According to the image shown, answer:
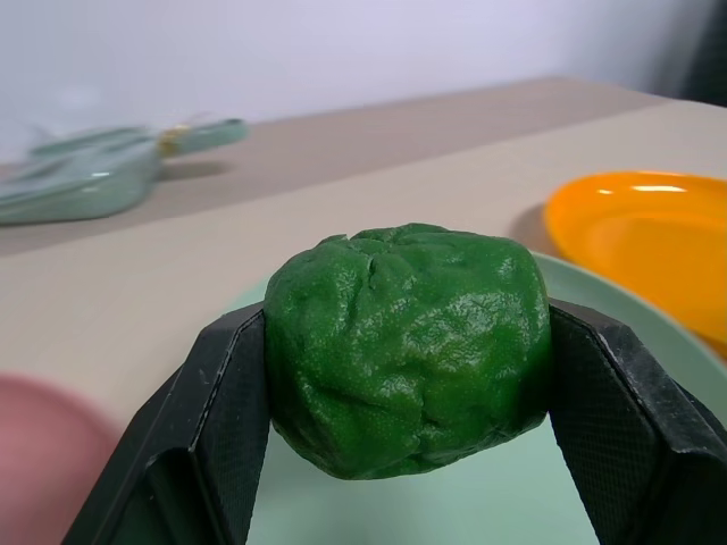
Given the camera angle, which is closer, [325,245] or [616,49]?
[325,245]

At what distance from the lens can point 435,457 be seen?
0.263 feet

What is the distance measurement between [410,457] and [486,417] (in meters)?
0.015

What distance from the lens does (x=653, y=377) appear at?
6.5 centimetres

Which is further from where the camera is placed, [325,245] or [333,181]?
[333,181]

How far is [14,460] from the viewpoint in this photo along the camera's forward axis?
14.2cm

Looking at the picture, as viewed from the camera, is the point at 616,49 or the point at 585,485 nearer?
the point at 585,485

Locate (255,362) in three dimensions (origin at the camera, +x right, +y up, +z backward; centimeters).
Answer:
(-2.0, -1.6, -8.2)

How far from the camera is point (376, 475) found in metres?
0.082

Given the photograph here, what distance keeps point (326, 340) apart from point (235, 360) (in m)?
0.015

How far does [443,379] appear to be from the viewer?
74 mm

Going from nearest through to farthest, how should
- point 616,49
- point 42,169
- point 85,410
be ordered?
point 85,410, point 42,169, point 616,49

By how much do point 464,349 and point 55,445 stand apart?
0.142 m

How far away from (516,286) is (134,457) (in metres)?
0.067

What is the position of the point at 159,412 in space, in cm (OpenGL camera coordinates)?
(-2.9, -2.0, -6.3)

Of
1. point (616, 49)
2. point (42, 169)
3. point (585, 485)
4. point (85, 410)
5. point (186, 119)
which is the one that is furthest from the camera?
point (616, 49)

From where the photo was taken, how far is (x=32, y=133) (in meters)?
0.371

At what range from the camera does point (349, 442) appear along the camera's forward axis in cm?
7.7

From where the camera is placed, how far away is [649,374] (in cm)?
6.6

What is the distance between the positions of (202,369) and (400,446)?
1.37 inches

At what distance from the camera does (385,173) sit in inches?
14.93

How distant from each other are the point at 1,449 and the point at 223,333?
0.124 metres

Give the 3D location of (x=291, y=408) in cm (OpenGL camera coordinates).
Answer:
(-1.3, -2.5, -8.2)
